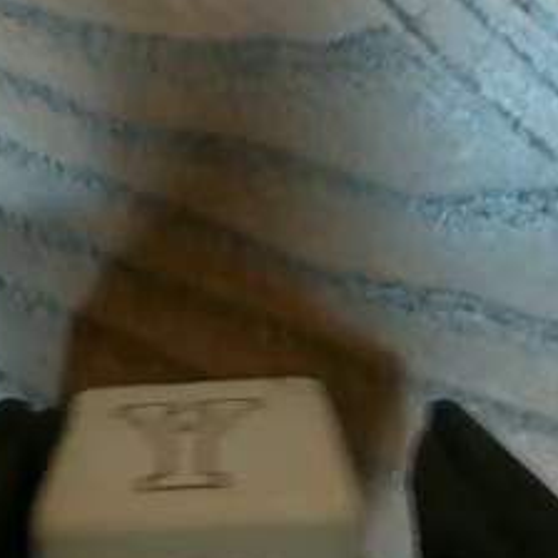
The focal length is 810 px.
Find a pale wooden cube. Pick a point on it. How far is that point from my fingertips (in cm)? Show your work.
Where the fingertips would meet: at (201, 450), depth ≈ 9.5 cm
Pale wooden cube: at (198, 501), depth ≈ 7.6 cm
Forward = object depth - fingertip depth = 7.6 - 9.5 = -1.9 cm
Right of the fingertips ≈ 0.0 cm
Down from the fingertips ≈ -0.2 cm
Straight-line distance = sqrt(forward^2 + right^2 + down^2) = sqrt((-1.9)^2 + 0.0^2 + (-0.2)^2) = 1.9 cm
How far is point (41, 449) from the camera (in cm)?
9.4
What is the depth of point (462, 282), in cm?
10.2
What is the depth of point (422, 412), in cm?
10.5
